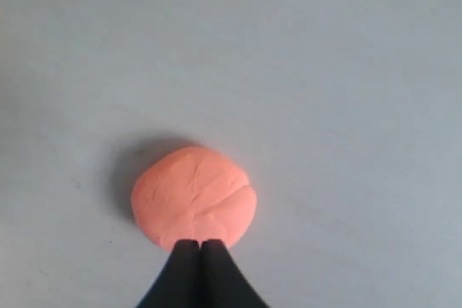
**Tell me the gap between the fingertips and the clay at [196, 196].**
53 millimetres

